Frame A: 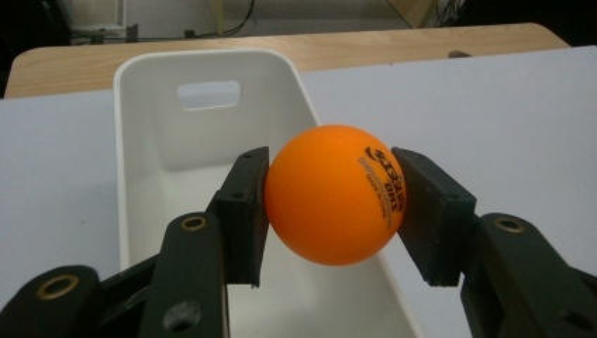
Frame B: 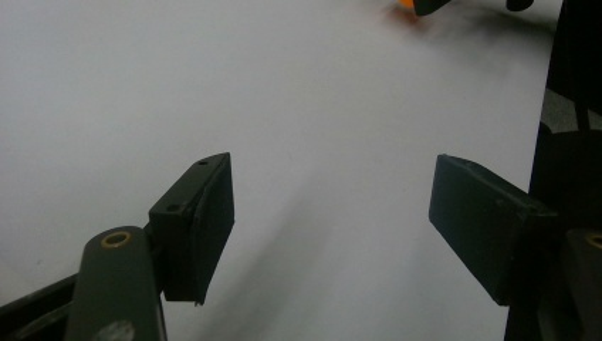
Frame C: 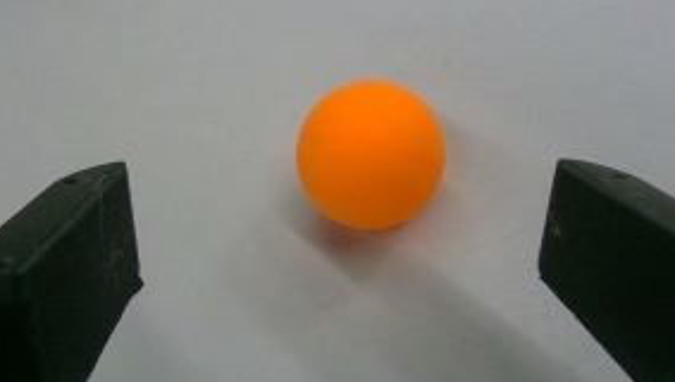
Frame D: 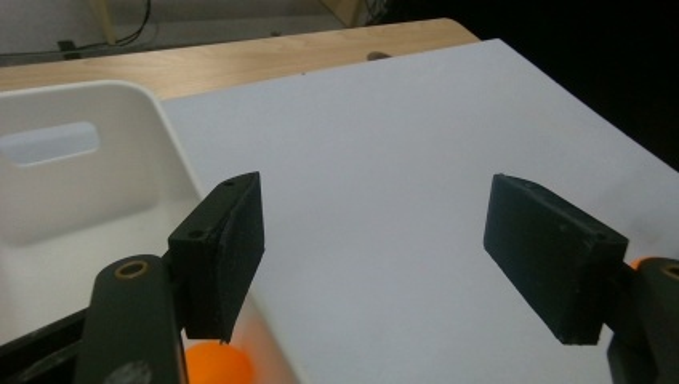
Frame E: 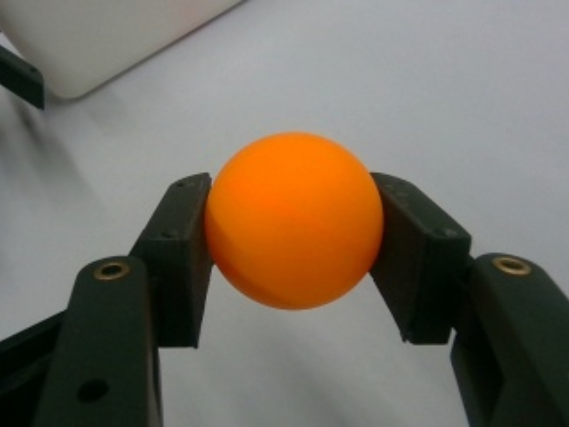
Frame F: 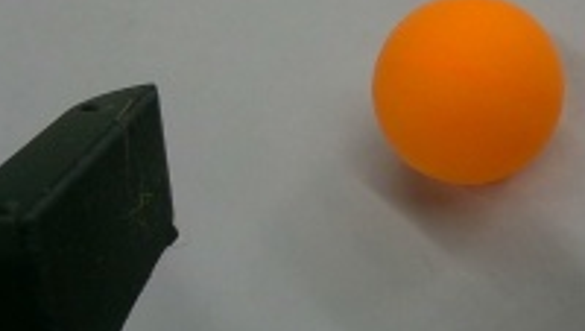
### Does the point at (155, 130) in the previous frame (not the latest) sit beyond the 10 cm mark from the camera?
yes

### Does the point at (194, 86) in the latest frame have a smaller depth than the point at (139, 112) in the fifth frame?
yes

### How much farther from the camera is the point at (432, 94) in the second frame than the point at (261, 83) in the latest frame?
6 cm

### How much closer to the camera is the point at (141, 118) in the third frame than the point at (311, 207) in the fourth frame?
9 cm

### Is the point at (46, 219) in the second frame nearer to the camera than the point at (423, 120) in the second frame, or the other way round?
the point at (46, 219) in the second frame

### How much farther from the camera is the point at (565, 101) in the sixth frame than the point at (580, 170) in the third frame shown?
5 cm

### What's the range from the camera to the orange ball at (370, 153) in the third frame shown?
13 cm

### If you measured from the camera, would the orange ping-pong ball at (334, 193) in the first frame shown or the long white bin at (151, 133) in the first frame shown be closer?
the orange ping-pong ball

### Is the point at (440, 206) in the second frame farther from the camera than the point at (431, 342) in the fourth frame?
no

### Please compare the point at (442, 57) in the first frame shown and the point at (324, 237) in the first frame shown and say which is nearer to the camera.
the point at (324, 237) in the first frame shown

